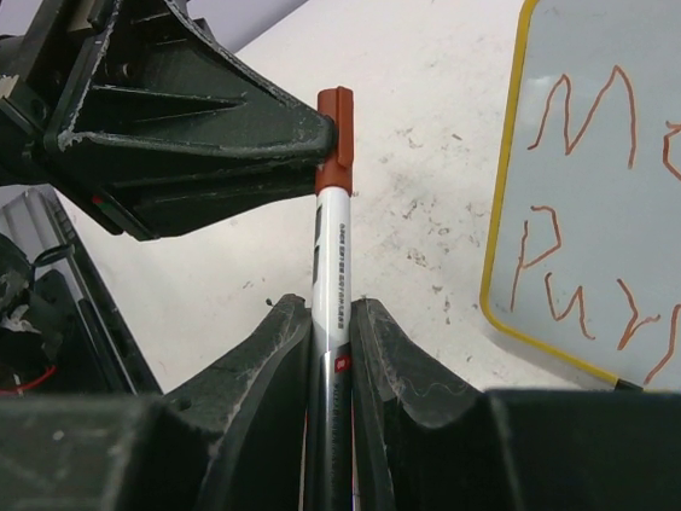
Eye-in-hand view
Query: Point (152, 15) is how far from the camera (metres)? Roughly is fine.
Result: 0.19 metres
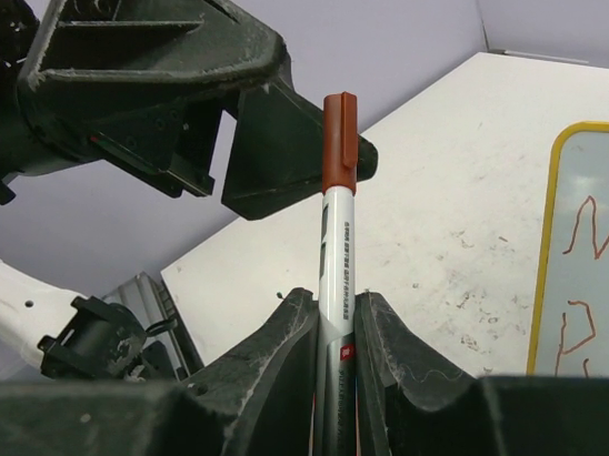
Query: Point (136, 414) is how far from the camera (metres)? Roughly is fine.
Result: 0.03 metres
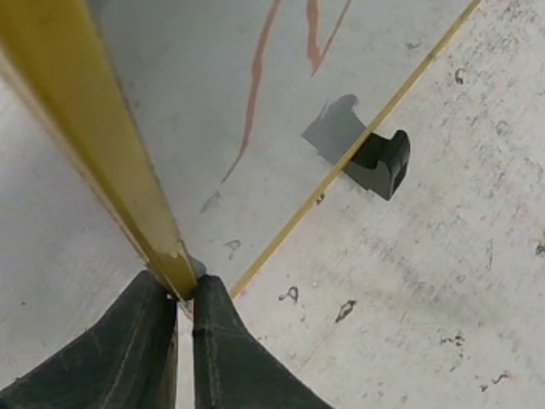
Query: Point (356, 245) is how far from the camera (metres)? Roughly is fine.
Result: 0.26 metres
